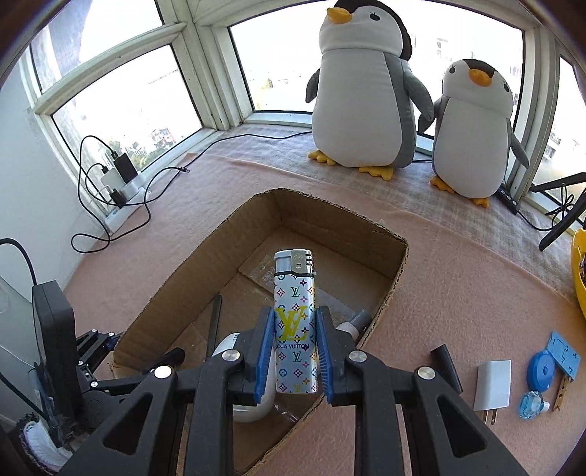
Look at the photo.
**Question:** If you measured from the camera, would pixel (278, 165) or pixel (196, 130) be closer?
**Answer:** Depth-wise, of pixel (278, 165) and pixel (196, 130), the nearer is pixel (278, 165).

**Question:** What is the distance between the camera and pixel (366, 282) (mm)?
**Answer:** From where the picture was taken, pixel (366, 282) is about 220 millimeters away.

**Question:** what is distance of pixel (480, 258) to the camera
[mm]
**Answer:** The distance between the lens and pixel (480, 258) is 209 millimeters.

